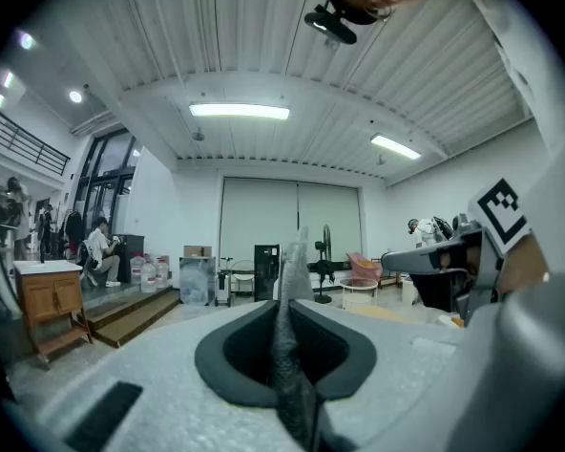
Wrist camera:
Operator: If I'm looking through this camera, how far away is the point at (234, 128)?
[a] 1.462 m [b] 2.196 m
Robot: [b]
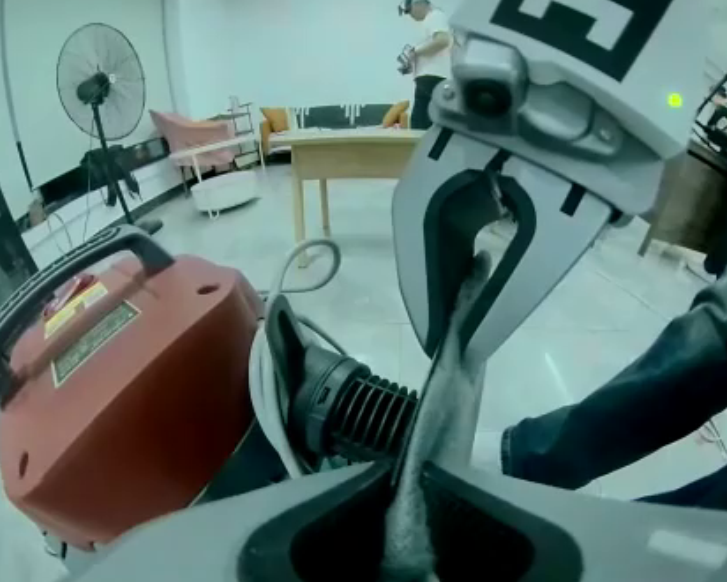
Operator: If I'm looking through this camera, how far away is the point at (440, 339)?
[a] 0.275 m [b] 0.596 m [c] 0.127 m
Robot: [c]
